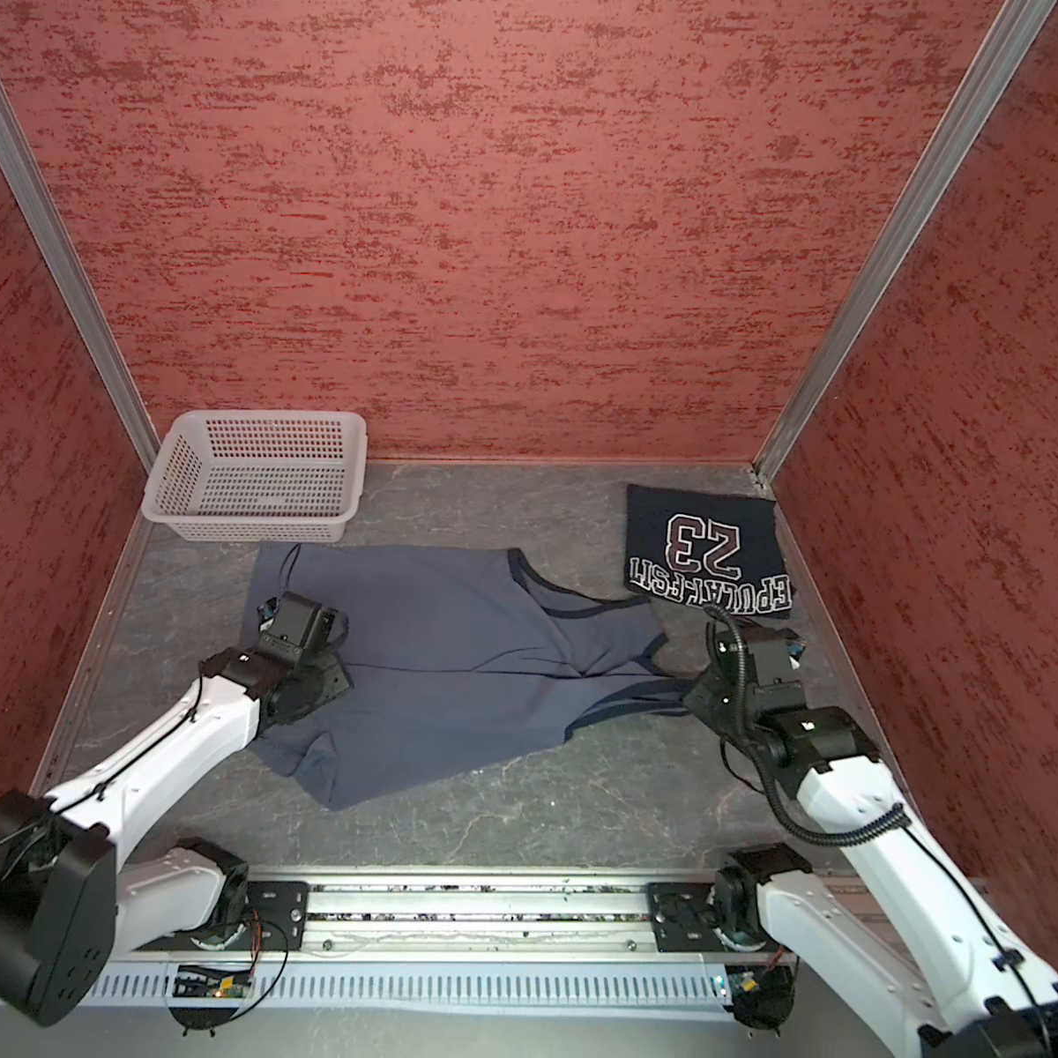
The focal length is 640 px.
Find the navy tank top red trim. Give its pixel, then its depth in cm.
(724, 553), 108.3 cm
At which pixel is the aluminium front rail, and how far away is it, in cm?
(352, 916), 76.5 cm
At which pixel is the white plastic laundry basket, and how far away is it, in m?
(276, 478), 1.205 m
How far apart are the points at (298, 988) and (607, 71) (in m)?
1.120
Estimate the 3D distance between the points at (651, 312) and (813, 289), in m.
0.246
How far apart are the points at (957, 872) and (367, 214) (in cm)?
94.2
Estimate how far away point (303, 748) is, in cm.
85.7
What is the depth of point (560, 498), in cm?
119.4
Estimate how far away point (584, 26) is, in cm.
73.2
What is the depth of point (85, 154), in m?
0.846
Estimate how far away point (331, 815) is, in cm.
82.5
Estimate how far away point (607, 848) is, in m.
0.808
